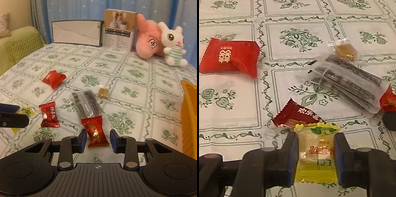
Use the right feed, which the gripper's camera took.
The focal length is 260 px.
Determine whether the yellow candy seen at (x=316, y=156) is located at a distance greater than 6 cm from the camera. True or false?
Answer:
True
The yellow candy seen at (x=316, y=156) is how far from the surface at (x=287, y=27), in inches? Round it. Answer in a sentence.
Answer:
The surface at (x=287, y=27) and the yellow candy seen at (x=316, y=156) sit about 9 in from each other.
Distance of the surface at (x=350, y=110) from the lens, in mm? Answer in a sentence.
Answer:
The surface at (x=350, y=110) lies at roughly 252 mm from the camera.
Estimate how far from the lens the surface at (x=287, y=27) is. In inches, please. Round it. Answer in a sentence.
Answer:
Looking through the camera, the surface at (x=287, y=27) is about 13 in away.
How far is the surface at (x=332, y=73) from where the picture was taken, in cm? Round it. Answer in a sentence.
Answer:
Relative to the camera, the surface at (x=332, y=73) sits at a depth of 25 cm.
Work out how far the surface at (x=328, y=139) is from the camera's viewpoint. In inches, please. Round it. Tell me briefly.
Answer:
The surface at (x=328, y=139) is at a depth of 6 in.
